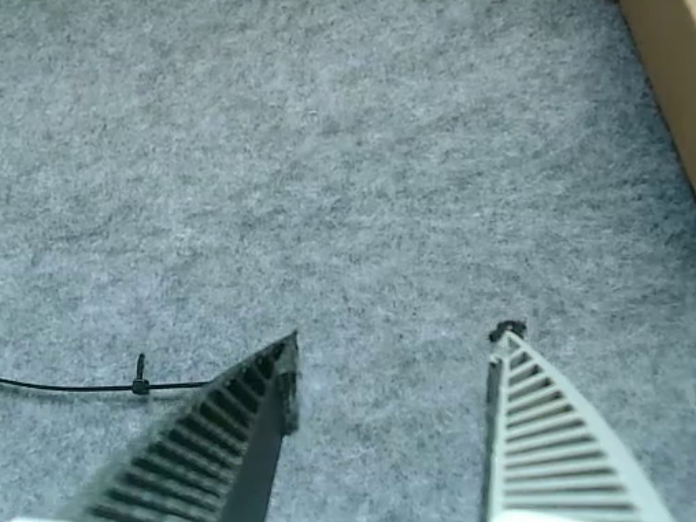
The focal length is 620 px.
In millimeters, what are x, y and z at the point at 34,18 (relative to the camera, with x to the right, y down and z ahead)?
(-142, -110, 274)

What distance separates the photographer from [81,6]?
27.1cm

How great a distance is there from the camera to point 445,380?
0.628 ft

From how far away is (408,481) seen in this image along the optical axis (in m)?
0.184

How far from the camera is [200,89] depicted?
24.4cm

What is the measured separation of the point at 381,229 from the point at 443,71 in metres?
0.064

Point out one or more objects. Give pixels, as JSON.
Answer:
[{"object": "thin black cable tie", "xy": [141, 387]}]

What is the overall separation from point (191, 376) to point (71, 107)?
129 millimetres

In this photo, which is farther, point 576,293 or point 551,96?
point 551,96

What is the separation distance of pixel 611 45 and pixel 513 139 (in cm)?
4.7

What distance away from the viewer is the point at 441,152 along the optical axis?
217 mm

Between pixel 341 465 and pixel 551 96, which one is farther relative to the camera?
pixel 551 96

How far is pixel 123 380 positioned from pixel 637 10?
20.9cm

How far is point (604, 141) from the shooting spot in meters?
0.208

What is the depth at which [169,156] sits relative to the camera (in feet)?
0.777

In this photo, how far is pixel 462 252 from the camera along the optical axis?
20.4 centimetres

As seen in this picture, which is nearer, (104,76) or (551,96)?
(551,96)

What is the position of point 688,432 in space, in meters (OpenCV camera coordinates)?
(0.094, 0.047, 0.176)
